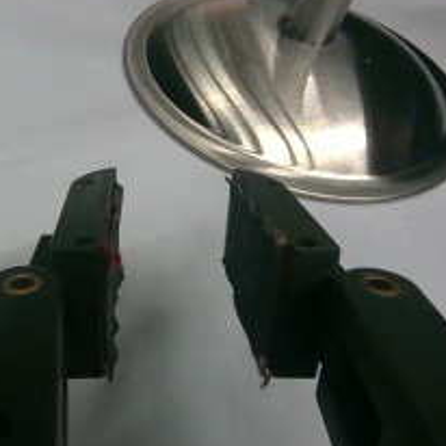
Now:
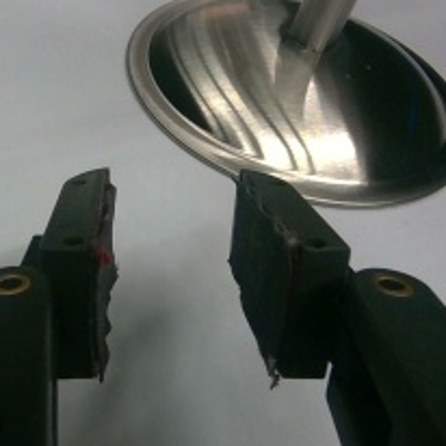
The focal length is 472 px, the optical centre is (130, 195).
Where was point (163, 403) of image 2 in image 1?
[163, 402]
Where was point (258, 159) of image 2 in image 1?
[257, 154]
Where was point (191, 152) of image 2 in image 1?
[189, 148]
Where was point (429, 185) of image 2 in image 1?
[430, 178]
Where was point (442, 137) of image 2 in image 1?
[443, 130]
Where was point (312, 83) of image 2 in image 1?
[311, 77]
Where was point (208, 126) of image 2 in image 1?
[207, 122]
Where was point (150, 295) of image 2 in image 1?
[149, 293]
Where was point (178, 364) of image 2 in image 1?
[178, 362]
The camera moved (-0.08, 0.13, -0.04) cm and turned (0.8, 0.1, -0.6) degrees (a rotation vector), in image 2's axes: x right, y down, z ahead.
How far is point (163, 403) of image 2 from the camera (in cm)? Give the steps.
Match in image 1: (163, 402)
Lens distortion: small
Corrected for the turn = (163, 402) rotated by (-0.8, -0.1, 0.6) degrees = (160, 410)
Shift in y = 410 − 403 = 7 px, too small to triangulate
Depth by eye ≈ 11.2 cm
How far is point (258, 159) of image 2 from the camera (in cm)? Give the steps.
Match in image 1: (257, 154)
Lens distortion: small
Corrected for the turn = (257, 154) rotated by (-0.8, -0.1, 0.6) degrees = (256, 162)
Shift in y = 162 − 159 = 3 px, too small to triangulate
Depth by eye ≈ 16.6 cm
